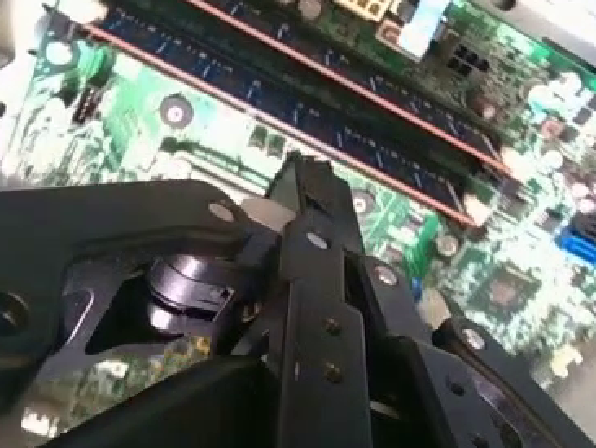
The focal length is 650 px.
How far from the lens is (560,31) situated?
0.733 ft

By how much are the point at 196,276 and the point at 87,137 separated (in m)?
0.144

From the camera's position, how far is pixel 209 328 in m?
0.116

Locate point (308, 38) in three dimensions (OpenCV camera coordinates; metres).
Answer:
(0.003, -0.059, 0.204)

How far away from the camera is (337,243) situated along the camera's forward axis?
12.7 cm

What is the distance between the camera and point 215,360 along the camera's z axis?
8.8 centimetres

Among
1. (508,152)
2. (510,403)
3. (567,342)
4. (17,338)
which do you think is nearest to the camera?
(17,338)

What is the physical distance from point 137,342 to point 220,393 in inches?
1.10

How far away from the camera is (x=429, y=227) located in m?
0.248

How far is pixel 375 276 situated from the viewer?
12.3 cm

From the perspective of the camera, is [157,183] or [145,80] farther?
[145,80]

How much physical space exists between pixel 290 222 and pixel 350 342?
43 mm

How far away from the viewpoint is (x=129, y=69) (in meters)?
0.221

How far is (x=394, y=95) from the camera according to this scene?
0.205 metres

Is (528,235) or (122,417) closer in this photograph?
(122,417)

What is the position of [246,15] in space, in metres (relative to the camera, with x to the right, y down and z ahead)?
(-0.015, -0.062, 0.191)

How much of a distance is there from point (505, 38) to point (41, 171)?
0.566 feet

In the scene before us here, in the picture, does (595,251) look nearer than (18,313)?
No

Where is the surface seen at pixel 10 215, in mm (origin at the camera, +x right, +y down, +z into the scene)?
(-37, -1, 83)

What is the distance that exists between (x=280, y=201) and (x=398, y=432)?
0.233 feet

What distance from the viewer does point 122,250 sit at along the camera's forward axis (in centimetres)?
9.2

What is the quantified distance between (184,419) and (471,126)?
0.561 feet

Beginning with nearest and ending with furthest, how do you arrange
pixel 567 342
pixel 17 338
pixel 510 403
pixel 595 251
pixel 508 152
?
pixel 17 338, pixel 510 403, pixel 508 152, pixel 595 251, pixel 567 342
